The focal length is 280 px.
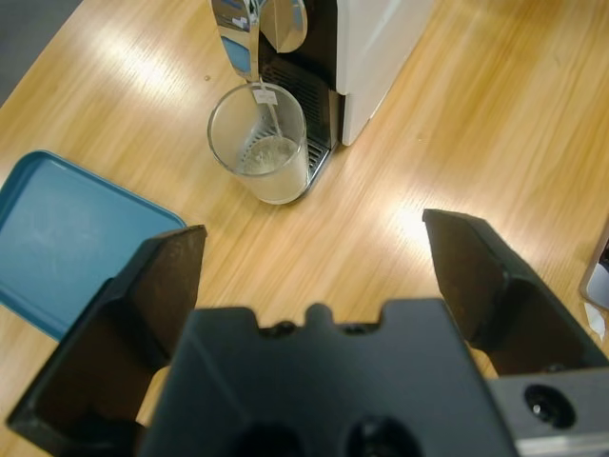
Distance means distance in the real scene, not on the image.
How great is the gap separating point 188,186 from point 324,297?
0.195 m

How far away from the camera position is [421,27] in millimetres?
293

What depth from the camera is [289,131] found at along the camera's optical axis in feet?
0.836

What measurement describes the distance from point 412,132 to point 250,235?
0.690 feet

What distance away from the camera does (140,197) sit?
30.6cm

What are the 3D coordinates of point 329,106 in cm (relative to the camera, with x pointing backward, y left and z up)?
(-21.3, -1.4, 10.6)

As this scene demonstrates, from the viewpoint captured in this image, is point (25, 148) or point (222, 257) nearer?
point (222, 257)

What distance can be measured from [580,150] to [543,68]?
0.342 ft

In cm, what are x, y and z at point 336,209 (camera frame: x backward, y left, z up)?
(-30.4, -2.7, 4.0)

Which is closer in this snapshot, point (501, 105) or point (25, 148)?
point (501, 105)

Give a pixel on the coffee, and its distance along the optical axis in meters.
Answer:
(267, 158), 0.284 meters

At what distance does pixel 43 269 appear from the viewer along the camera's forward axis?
12.27 inches

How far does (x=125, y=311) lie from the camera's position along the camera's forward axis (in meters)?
0.073

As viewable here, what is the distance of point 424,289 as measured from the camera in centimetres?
28.7

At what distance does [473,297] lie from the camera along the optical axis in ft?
0.283

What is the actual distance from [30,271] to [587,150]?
62.8 cm

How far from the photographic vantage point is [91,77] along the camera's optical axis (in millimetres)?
343
